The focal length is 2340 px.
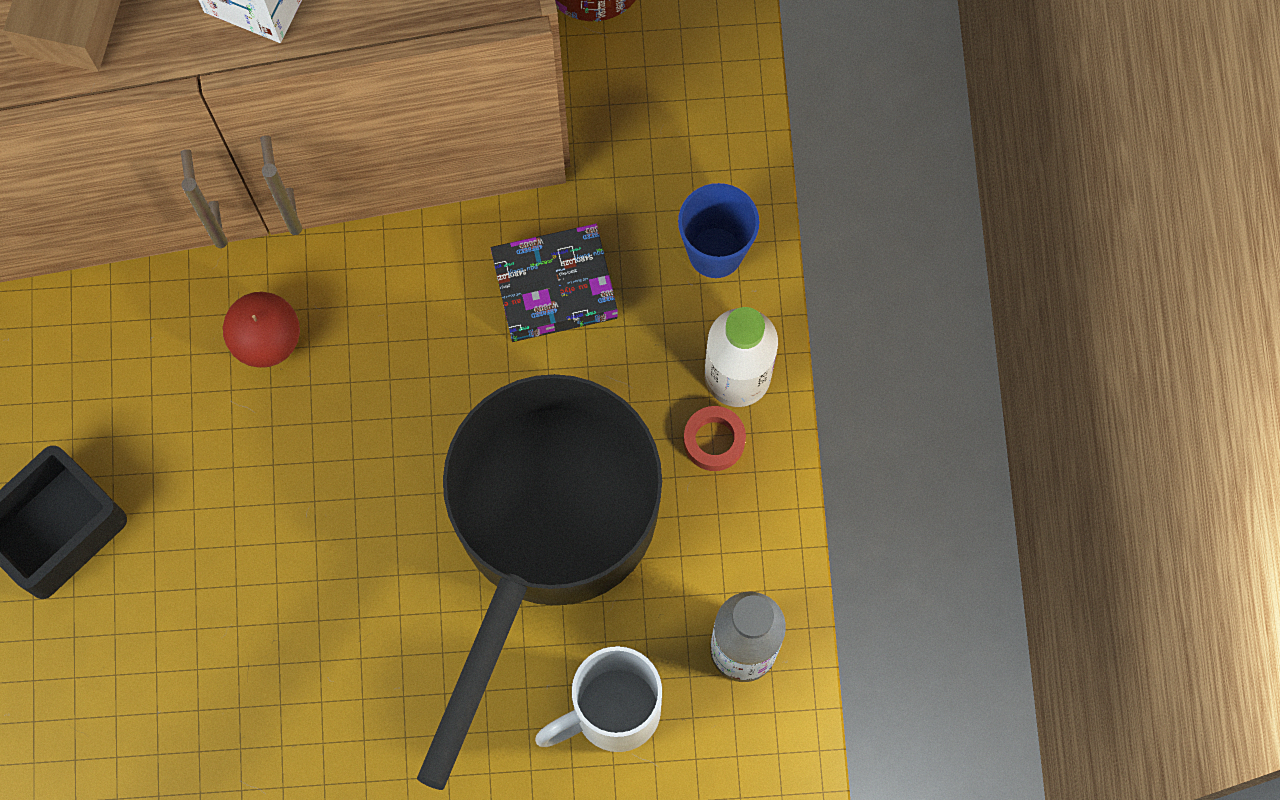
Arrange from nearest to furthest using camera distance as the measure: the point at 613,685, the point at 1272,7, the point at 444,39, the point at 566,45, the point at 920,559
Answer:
the point at 1272,7
the point at 444,39
the point at 613,685
the point at 566,45
the point at 920,559

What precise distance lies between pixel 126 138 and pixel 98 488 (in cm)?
30.6

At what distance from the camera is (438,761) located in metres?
1.73

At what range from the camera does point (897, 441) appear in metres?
2.68

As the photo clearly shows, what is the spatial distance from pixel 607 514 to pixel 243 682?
0.32m

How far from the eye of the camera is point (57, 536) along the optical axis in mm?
1892

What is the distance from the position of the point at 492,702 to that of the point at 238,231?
0.44 metres

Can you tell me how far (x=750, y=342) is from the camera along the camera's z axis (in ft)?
5.85

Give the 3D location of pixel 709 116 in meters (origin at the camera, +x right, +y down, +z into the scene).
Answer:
(0.059, -0.241, 1.984)

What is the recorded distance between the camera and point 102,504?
184.8cm

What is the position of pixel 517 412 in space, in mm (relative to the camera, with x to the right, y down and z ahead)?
(-100, 10, 1900)

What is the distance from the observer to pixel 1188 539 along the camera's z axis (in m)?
1.86

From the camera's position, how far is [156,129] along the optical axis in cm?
169.5

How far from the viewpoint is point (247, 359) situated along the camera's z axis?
1.89 m

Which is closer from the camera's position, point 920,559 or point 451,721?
point 451,721

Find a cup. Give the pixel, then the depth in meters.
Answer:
[718,228], 1.955 meters

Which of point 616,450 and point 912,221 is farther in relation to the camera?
point 912,221

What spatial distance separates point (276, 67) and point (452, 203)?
1.099 feet
